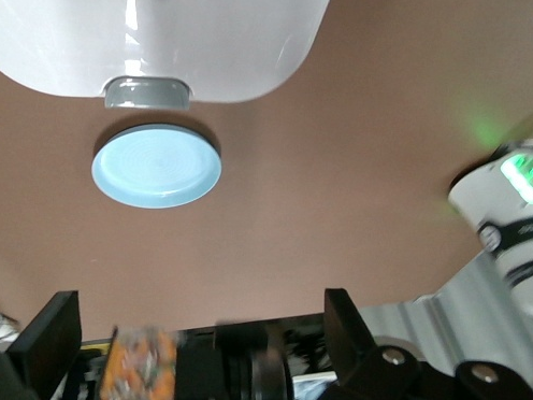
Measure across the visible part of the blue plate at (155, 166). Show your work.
Actual span: about 18.5 cm
Edge pixels: (92, 166), (220, 166)
Span in pixels = 220 - 92 = 128 px
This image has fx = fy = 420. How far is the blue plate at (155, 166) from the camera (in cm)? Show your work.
Depth = focal length * actual span / span in pixels = 420 * 18.5 / 128 = 60.7 cm
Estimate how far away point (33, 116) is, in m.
0.525
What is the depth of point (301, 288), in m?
1.074
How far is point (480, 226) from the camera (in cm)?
71.1
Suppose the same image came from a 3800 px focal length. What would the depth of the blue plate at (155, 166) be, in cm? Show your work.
Depth = focal length * actual span / span in pixels = 3800 * 18.5 / 128 = 549.2 cm
